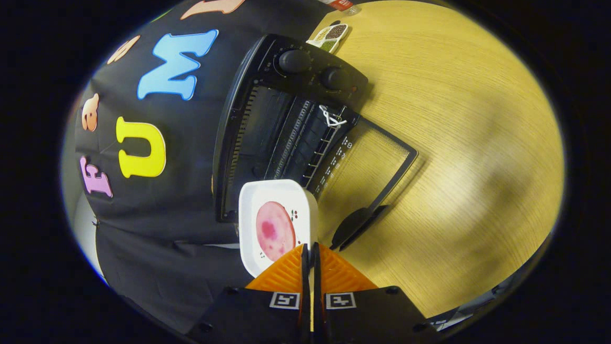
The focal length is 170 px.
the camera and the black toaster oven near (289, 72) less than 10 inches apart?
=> Yes.
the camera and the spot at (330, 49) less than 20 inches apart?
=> Yes.
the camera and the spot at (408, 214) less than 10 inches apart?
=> Yes.
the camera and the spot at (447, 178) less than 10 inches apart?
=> Yes.
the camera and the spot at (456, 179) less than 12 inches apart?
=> Yes.
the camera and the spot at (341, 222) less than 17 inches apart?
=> Yes.
